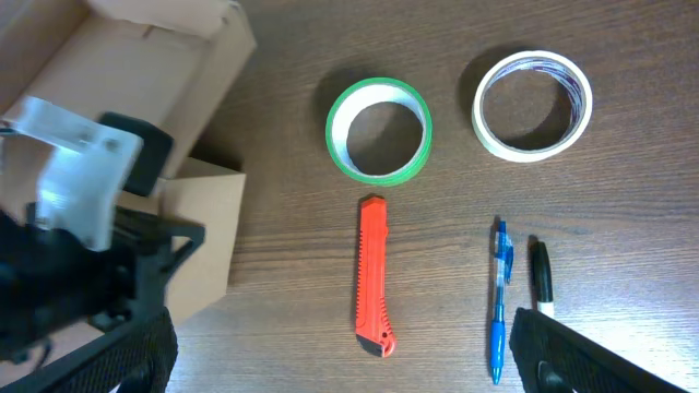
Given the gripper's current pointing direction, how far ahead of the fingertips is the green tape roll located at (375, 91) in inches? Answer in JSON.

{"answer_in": 9.9}

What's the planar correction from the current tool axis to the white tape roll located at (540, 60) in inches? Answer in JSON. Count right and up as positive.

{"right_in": 6.4, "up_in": 2.0}

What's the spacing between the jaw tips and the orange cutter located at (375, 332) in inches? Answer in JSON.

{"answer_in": 10.1}

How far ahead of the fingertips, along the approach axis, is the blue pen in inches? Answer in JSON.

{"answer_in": 7.7}

